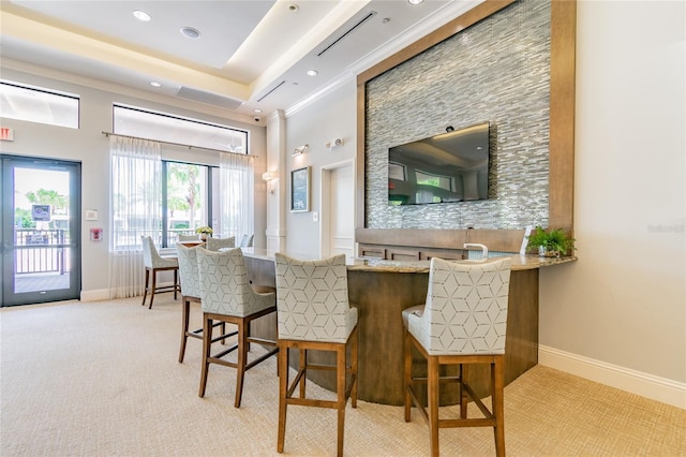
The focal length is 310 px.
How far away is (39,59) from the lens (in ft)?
14.4

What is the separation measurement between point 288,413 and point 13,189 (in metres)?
5.37

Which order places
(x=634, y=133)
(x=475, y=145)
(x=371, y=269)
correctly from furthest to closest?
(x=475, y=145), (x=634, y=133), (x=371, y=269)

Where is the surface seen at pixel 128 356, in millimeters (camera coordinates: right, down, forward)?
(-1967, 1172, 2852)

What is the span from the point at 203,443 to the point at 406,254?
2762 millimetres

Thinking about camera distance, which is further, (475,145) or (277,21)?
(277,21)

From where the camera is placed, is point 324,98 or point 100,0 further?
point 324,98

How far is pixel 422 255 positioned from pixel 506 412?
1844mm

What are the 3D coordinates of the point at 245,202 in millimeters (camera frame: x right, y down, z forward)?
(-2032, -550, 6527)

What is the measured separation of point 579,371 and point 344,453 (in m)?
2.07

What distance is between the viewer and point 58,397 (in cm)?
217

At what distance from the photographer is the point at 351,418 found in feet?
6.35

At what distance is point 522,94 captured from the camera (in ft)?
9.13

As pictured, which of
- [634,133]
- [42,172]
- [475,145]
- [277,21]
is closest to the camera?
[634,133]

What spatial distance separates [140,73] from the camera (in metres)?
4.75

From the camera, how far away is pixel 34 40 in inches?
157

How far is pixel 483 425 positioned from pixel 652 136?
7.37 feet

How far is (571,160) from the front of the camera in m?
2.48

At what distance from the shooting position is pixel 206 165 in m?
6.14

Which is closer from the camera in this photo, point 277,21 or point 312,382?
point 312,382

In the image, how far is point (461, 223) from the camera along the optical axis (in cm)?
327

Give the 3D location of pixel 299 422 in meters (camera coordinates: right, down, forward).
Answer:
(-0.27, 1.20, 1.93)

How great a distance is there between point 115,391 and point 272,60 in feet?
15.5
